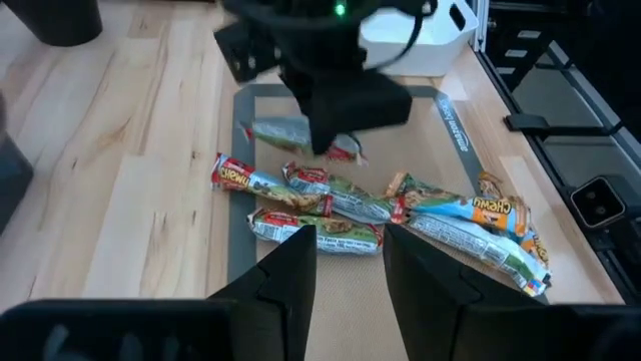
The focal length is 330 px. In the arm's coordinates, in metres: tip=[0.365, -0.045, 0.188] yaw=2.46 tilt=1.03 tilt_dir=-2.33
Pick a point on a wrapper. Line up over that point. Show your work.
Wrapper: at (234, 175)
Spot straight below the gripper: (308, 358)
Offset right in the image ≈ -0.077 m
Offset up in the image ≈ 0.147 m
Image right, in the arm's axes = (cos(yaw), sin(yaw)) = (cos(2.46), sin(2.46)) = (-0.777, 0.630)
Image up, in the arm's axes = (-sin(yaw), cos(yaw)) = (-0.630, -0.777)
Move = offset right × image right + offset up × image up = -0.077 × (-0.777, 0.630) + 0.147 × (-0.630, -0.777) = (-0.033, -0.163) m
New position = tip + move = (0.365, -0.045) + (-0.033, -0.163) = (0.332, -0.208) m
Distance to move = √((-0.033)² + (-0.163)²) = 0.166 m
Already lined up (within 0.02 m)? 0.166 ≥ 0.02, so no
